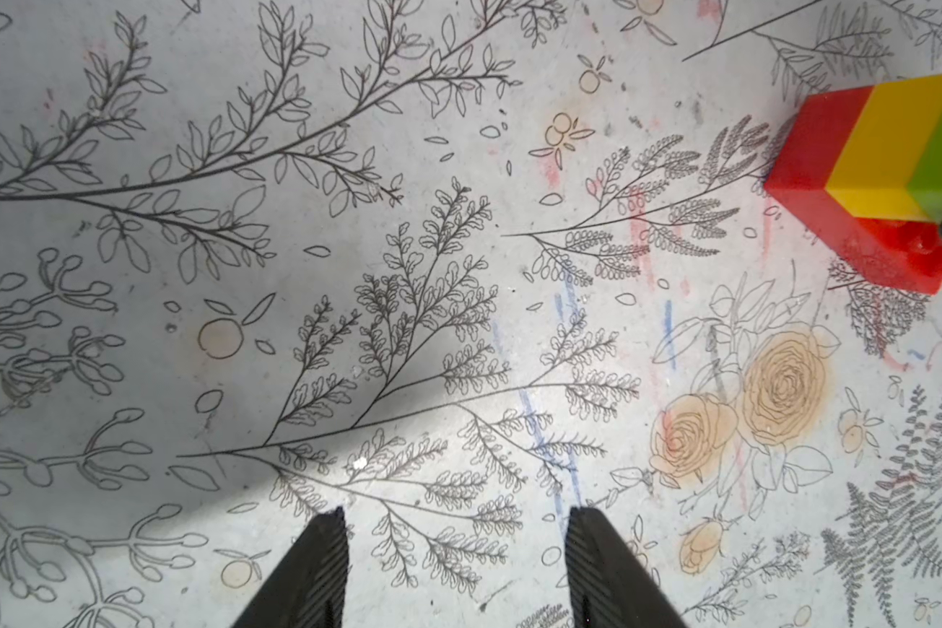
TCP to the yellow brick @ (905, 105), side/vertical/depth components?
4.6 in to the right, 2.5 in up, 2.6 in forward
